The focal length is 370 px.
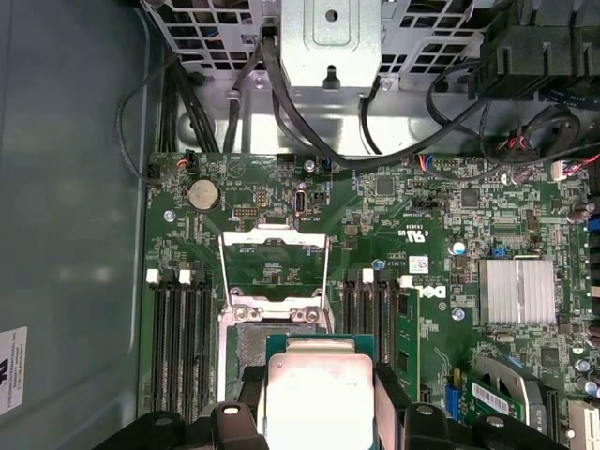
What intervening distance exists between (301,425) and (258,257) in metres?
0.12

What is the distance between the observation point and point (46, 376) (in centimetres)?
15.7

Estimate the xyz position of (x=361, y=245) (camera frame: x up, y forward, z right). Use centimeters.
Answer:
(-1.1, 25.1, 4.3)

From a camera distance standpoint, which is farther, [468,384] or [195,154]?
[195,154]

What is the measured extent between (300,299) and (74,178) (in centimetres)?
14.5

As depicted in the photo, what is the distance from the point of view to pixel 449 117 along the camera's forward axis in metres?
0.27

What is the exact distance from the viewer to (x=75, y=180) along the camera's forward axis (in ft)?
0.58

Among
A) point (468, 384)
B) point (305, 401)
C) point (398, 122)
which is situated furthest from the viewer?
point (398, 122)

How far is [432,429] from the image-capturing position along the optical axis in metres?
0.10

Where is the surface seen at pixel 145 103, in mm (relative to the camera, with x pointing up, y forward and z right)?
(85, 252, -104)

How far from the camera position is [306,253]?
0.820 feet

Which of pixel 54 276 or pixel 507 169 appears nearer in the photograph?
pixel 54 276

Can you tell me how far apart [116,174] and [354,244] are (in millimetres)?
154

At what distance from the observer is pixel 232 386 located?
9.45 inches

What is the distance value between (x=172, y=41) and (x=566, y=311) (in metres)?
0.31

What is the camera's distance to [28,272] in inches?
5.79

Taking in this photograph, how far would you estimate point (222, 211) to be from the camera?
252 millimetres
